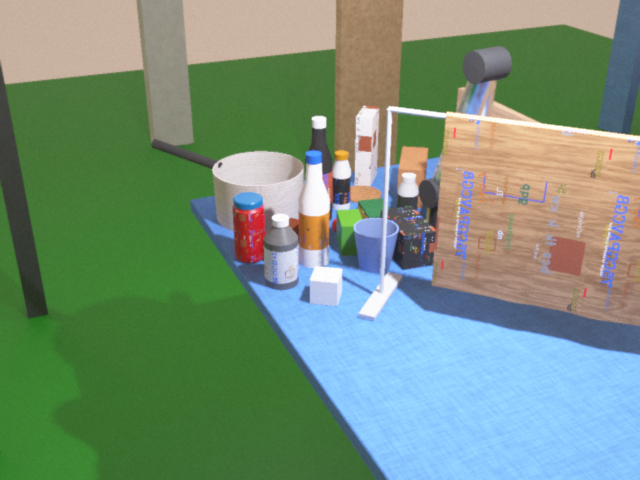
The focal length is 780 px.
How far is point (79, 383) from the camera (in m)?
2.53
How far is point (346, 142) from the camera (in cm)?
299.3
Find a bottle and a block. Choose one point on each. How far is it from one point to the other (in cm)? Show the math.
Bottle: at (281, 255), depth ≈ 143.9 cm
Block: at (326, 286), depth ≈ 140.7 cm
Difference across the image ≈ 10.0 cm
Depth difference = 143.9 − 140.7 = 3.2 cm
Total distance = √(difference across the image² + depth difference²) = √(10.0² + 3.2²) = 10.5 cm
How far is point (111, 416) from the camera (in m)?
2.39
